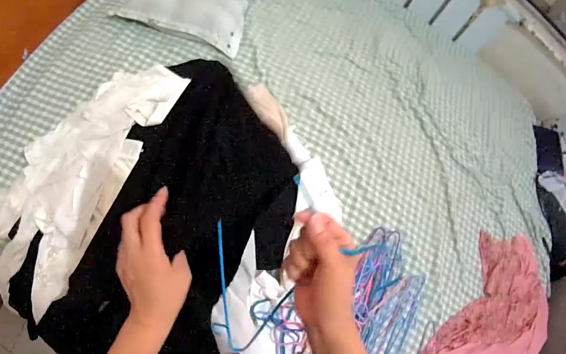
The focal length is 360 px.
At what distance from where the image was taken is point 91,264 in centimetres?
61.6

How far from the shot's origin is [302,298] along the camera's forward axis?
0.362m

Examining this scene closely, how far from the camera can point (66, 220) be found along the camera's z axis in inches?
27.72

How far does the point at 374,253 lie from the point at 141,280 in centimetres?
73.9

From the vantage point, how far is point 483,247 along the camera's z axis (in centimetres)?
109.7

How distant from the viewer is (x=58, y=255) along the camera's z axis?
2.246 feet

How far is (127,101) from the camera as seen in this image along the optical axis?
32.61 inches

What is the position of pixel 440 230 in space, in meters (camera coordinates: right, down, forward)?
(0.513, 0.147, 1.073)

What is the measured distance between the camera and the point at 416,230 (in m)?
1.049

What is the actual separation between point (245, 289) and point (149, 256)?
0.488 m

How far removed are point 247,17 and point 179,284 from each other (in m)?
1.097

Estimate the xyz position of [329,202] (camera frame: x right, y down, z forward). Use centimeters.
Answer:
(12.8, 6.6, 98.0)

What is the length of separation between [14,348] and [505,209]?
1980 millimetres

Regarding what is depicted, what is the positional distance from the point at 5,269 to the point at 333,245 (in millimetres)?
786

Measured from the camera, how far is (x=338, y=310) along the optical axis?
0.344 meters

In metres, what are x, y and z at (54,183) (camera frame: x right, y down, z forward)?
(-0.542, -0.002, 0.742)

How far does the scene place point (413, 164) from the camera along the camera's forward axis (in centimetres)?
115.2

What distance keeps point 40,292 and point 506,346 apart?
143.3 cm
